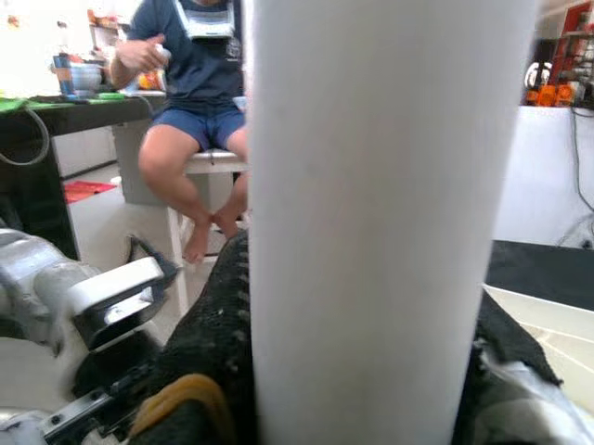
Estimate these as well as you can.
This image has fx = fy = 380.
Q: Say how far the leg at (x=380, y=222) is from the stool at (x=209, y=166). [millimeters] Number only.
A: 1027
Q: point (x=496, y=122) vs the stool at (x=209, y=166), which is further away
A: stool at (x=209, y=166)
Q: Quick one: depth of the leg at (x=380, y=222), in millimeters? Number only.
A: 56
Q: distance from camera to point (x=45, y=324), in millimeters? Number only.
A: 257
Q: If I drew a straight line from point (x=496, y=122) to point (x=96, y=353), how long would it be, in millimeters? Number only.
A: 227
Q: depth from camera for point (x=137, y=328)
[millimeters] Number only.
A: 217
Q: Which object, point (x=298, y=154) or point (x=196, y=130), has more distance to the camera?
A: point (x=196, y=130)
